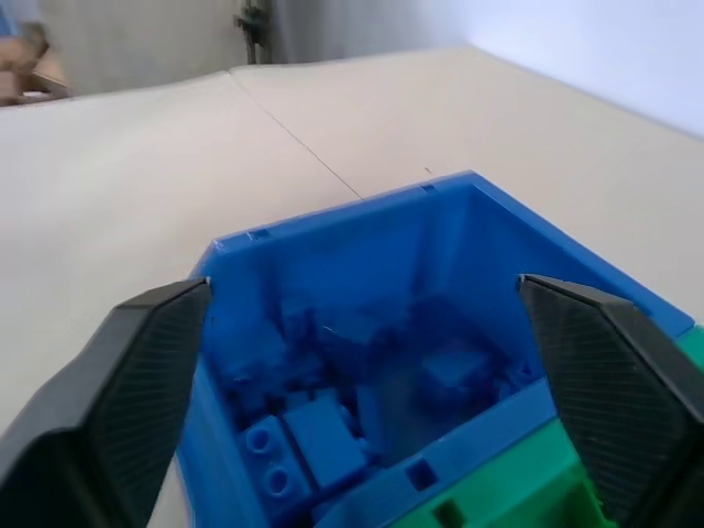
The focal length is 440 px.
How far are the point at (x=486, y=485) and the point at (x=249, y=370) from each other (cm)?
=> Roughly 11.1cm in a straight line.
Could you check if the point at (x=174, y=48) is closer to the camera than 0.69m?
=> No
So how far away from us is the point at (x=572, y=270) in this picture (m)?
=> Roughly 0.181m from the viewpoint.
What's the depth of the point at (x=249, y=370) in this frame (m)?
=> The point at (x=249, y=370) sits about 0.188m away.
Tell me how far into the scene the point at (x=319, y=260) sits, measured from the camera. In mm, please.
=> 197mm, roughly.
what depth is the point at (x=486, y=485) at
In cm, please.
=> About 10.8cm.
